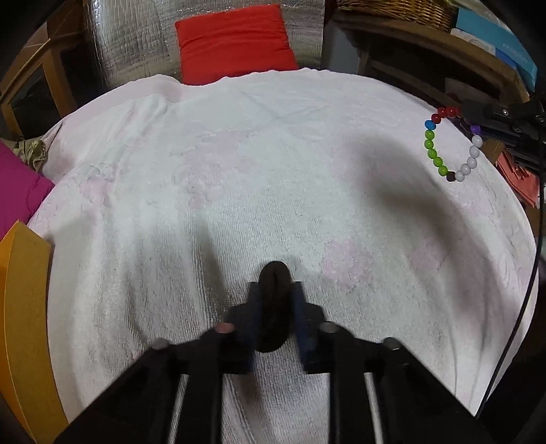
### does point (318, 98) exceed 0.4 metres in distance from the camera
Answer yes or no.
No.

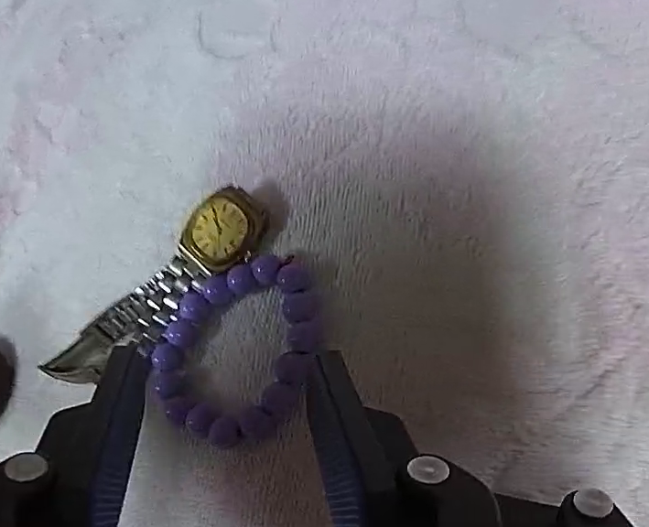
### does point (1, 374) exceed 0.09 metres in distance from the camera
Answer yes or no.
Yes.

